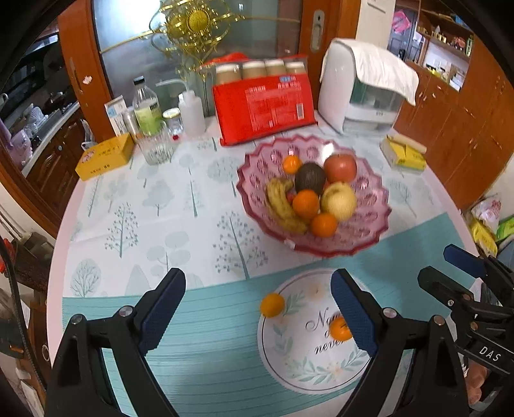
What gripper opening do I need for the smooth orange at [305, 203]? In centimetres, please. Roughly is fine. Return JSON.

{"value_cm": 4}

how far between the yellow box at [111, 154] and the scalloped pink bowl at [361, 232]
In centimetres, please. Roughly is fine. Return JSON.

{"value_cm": 60}

